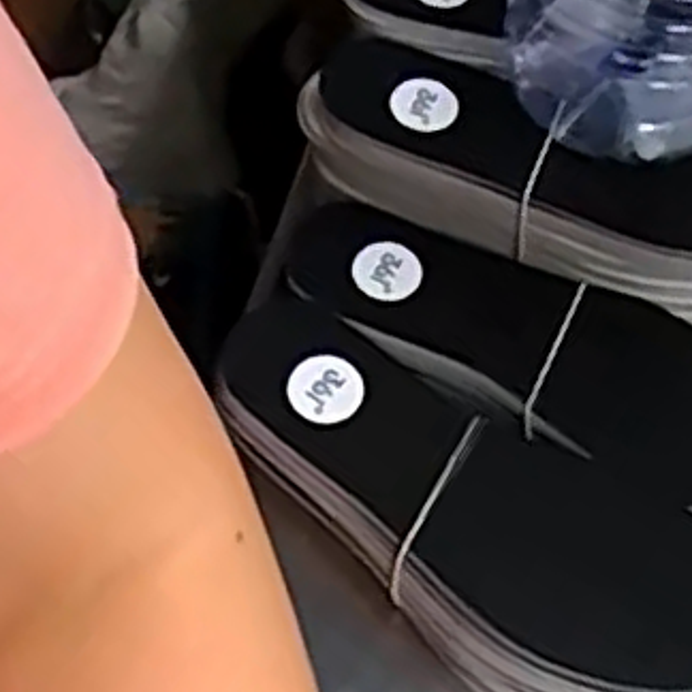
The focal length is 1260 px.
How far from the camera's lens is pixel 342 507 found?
17.60 inches

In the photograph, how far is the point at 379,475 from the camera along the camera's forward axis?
1.450 feet

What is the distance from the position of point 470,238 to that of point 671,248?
3.40 inches

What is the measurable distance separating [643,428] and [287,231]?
0.510 ft

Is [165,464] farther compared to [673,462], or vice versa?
[673,462]

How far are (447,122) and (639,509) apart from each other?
16.4 cm

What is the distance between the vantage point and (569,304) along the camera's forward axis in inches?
19.04

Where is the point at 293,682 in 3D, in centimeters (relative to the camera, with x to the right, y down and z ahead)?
(-1.0, 7.1, 27.9)

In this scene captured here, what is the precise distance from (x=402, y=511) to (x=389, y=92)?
6.61 inches

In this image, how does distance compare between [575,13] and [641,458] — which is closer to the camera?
[641,458]

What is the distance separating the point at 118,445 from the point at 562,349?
0.801 feet

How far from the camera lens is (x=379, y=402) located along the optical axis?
0.459 meters

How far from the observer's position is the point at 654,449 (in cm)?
45.1

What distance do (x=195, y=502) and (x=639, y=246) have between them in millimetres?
240

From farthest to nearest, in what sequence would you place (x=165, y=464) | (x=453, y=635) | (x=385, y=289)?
(x=385, y=289)
(x=453, y=635)
(x=165, y=464)

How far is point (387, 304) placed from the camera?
1.600ft

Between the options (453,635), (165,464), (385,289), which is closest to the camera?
(165,464)

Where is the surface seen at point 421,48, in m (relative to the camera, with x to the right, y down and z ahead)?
(0.031, -0.123, 0.511)

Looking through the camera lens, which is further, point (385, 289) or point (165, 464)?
point (385, 289)

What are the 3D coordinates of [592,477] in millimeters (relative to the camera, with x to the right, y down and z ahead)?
(89, 47, 450)

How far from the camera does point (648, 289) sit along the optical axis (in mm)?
476

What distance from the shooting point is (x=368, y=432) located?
45.3cm

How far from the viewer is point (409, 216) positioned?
1.674 ft
